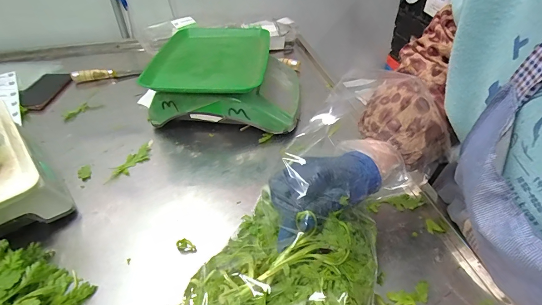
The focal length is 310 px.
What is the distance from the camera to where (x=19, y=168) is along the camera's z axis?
391mm

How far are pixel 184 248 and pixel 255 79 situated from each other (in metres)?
0.306

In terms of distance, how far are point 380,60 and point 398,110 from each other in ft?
3.170

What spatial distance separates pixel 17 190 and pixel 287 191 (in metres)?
0.321

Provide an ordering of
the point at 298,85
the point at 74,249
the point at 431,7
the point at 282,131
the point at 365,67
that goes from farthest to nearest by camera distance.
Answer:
the point at 365,67, the point at 431,7, the point at 298,85, the point at 282,131, the point at 74,249

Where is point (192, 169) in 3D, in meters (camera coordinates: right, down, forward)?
(-0.136, 0.029, 0.527)

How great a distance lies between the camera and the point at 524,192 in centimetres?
21.3

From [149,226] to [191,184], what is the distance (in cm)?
9.3

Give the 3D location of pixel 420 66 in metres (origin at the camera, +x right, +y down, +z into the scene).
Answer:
(0.180, -0.104, 0.370)

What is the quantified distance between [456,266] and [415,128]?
0.189m

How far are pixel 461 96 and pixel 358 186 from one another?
13.2 centimetres

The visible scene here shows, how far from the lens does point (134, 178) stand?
1.651 ft

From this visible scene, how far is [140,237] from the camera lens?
424 millimetres

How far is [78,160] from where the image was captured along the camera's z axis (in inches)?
20.93

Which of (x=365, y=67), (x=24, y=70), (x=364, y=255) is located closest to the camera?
(x=364, y=255)

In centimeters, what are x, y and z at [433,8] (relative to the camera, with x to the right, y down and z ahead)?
(50.1, -44.3, 94.4)

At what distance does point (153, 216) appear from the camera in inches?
17.70

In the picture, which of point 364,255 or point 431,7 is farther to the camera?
point 431,7

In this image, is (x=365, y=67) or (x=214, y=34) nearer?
(x=214, y=34)

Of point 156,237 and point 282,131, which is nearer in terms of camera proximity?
point 156,237

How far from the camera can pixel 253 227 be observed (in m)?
0.359

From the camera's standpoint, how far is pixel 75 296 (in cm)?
34.8

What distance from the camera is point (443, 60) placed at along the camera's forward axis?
0.359 m
